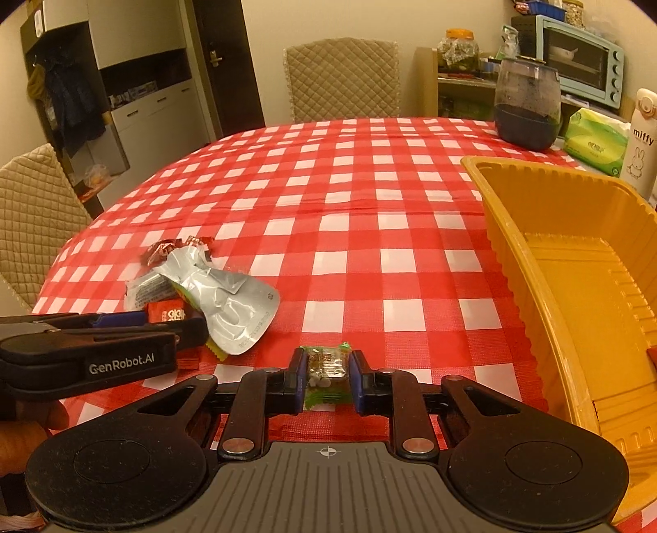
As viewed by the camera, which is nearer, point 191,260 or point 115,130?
point 191,260

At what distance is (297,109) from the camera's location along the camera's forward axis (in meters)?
1.052

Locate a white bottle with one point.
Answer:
(643, 139)

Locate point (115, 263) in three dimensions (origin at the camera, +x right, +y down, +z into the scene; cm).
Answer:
(-25.2, -2.4, 30.4)

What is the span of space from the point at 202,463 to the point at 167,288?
212mm

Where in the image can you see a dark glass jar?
[527, 104]

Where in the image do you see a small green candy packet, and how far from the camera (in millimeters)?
(326, 373), 127 millimeters

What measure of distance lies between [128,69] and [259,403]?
2.809m

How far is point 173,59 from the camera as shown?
2.057 meters

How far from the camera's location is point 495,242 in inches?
8.65

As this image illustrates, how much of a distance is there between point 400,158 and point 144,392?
39.9 centimetres

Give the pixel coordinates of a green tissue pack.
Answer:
[595,141]

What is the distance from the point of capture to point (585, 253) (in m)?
0.220

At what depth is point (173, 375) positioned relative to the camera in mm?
187

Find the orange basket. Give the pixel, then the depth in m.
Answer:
(529, 262), 0.134 m

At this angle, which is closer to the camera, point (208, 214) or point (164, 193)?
point (208, 214)

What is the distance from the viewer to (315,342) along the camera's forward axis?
19.8 cm

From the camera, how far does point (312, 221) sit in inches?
11.77

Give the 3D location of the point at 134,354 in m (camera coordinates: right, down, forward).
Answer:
(-0.082, 0.030, 0.110)

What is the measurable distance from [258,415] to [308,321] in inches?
5.59

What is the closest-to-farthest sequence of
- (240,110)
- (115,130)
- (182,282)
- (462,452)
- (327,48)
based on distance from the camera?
(462,452)
(182,282)
(327,48)
(115,130)
(240,110)

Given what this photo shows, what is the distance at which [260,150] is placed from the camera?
485 millimetres
